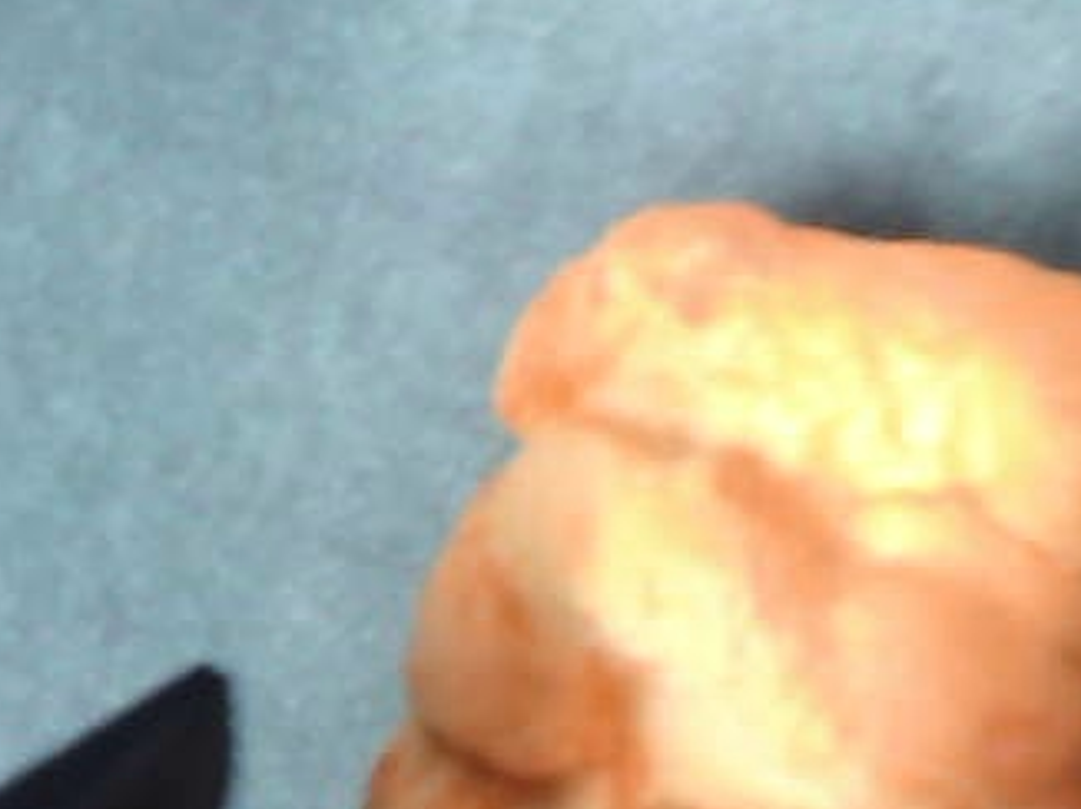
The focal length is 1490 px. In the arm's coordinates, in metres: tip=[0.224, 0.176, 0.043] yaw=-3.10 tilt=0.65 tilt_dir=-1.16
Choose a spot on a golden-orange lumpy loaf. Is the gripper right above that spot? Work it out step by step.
Golden-orange lumpy loaf: pixel (764, 687)
Going straight down, the gripper lands at: (675, 709)
Gap right in the image ≈ 0.012 m
Gap up in the image ≈ 0.002 m
Image right, in the arm's axes = (cos(yaw), sin(yaw)) = (cos(-3.10), sin(-3.10)) = (-0.999, -0.042)
Image up, in the arm's axes = (-sin(yaw), cos(yaw)) = (0.042, -0.999)
Move = gap right * image right + gap up * image up = 0.012 * (-0.999, -0.042) + 0.002 * (0.042, -0.999) = (-0.012, -0.003) m
New position = tip + move = (0.224, 0.176) + (-0.012, -0.003) = (0.212, 0.173) m
Length of the move = sqrt((-0.012)^2 + (-0.003)^2) = 0.012 m
Lined up (within 0.02 m)? 0.012 < 0.02, so yes
